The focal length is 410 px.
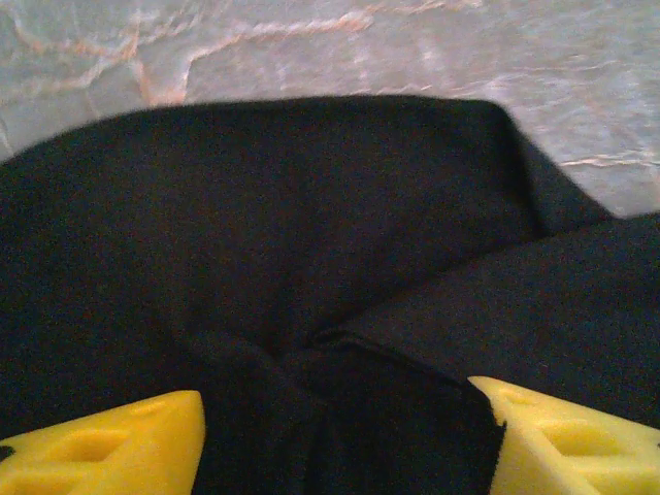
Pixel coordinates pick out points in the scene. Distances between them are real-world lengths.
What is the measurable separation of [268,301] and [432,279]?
4.8 centimetres

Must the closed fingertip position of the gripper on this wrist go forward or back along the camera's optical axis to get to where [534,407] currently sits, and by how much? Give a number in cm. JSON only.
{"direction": "back", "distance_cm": 1.9}

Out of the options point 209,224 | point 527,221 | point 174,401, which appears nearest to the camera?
point 174,401

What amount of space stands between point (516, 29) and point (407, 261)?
0.298 feet

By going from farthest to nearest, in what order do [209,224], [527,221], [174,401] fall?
[527,221], [209,224], [174,401]

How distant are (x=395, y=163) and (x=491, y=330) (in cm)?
5.5

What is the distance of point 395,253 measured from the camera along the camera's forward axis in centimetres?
11.9

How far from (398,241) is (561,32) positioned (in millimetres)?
99

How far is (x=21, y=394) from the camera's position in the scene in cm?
9.1

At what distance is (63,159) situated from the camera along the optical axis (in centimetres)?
10.0

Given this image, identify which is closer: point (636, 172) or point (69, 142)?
point (69, 142)

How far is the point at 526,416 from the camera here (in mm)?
71

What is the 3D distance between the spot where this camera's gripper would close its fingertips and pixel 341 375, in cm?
1.4

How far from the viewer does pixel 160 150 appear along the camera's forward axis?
10.7 cm

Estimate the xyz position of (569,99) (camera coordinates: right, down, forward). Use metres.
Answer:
(0.085, -0.052, 0.140)

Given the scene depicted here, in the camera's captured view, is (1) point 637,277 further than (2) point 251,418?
Yes

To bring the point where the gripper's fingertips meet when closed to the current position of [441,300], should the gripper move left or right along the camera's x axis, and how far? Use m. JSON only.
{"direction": "right", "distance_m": 0.032}

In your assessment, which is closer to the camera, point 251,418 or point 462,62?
point 251,418

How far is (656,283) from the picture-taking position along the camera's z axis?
125 millimetres

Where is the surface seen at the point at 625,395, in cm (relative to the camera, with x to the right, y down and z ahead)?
(8.6, 4.2, 11.5)

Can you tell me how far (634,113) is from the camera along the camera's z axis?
0.479ft

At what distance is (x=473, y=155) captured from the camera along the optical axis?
12.7cm

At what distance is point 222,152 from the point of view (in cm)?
10.9

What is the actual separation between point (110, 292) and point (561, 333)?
12.4 cm

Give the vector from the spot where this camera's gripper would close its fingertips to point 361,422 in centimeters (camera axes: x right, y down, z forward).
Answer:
(0.8, 1.0, 1.1)

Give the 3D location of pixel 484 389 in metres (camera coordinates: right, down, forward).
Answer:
(0.032, 0.029, 0.082)
